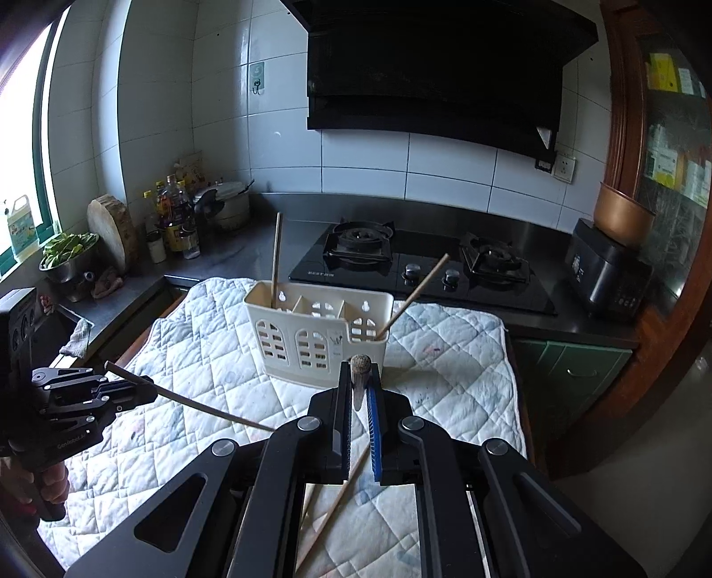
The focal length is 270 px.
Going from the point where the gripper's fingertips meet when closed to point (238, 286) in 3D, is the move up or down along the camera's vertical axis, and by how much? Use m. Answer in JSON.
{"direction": "up", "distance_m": 0.078}

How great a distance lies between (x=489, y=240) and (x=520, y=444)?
0.742 metres

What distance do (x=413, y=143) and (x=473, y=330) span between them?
28.79 inches

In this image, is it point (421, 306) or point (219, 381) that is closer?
point (219, 381)

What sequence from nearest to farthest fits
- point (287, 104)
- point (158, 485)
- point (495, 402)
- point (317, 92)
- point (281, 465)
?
point (281, 465) < point (158, 485) < point (495, 402) < point (317, 92) < point (287, 104)

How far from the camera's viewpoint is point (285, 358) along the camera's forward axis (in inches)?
15.54

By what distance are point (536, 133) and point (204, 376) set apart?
119.7 cm

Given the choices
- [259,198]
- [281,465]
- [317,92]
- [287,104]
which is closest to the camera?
[281,465]

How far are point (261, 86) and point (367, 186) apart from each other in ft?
2.089

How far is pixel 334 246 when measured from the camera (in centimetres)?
83.9

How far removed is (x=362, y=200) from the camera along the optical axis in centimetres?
102.2

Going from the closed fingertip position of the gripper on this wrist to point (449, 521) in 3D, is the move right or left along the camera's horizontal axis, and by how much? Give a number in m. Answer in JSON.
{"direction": "right", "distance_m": 0.020}

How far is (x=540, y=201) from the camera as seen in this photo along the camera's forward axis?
0.862 meters

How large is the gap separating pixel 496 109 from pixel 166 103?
131.4 centimetres

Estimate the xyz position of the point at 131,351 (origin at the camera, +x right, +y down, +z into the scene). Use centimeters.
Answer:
(-49.6, 10.9, 45.2)

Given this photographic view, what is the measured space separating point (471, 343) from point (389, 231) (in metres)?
0.499

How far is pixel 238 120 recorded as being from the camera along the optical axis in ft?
3.003

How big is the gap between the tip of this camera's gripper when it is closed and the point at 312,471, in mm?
65

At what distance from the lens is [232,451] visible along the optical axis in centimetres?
6.4

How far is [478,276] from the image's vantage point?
0.759 meters

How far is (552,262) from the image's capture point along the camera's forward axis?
88.9cm

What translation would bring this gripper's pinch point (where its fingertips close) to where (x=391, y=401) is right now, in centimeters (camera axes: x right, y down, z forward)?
(1.3, 0.1, -3.1)

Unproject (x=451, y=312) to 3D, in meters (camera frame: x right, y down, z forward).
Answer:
(0.211, 0.021, 0.578)

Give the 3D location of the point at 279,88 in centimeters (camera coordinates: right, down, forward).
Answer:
(-30.2, -85.5, 81.6)

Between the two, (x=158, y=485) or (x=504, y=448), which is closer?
(x=504, y=448)

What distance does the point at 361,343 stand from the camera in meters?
0.350

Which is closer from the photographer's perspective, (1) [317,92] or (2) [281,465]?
(2) [281,465]
